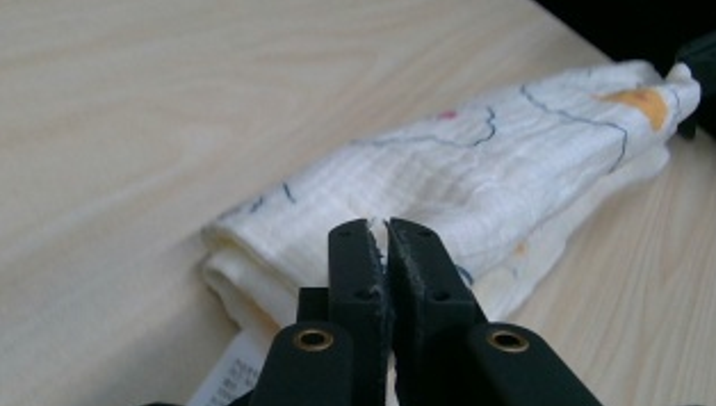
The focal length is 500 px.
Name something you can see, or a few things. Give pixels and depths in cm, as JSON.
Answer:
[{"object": "cloth", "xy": [491, 163], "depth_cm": 17.1}]

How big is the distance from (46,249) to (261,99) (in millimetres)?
97

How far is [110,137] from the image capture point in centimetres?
15.1

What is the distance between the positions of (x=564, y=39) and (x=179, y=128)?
0.306 meters

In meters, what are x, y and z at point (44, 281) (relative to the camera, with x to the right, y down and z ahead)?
(-0.077, 0.019, 0.116)

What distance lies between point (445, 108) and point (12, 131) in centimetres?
17.8

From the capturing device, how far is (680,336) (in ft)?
0.678

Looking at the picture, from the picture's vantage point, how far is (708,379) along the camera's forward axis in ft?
0.644

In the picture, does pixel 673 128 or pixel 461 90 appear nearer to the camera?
pixel 673 128

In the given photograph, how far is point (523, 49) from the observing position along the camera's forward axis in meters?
0.330

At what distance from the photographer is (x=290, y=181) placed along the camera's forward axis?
15.3 cm

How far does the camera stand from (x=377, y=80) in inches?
9.23

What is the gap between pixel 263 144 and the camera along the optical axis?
0.581 ft

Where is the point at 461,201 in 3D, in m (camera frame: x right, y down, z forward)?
(0.031, 0.000, 0.153)

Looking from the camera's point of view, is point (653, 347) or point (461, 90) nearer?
point (653, 347)

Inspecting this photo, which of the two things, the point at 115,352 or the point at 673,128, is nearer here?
the point at 115,352

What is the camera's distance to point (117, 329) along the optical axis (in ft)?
0.381

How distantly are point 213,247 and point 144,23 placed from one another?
0.109 m
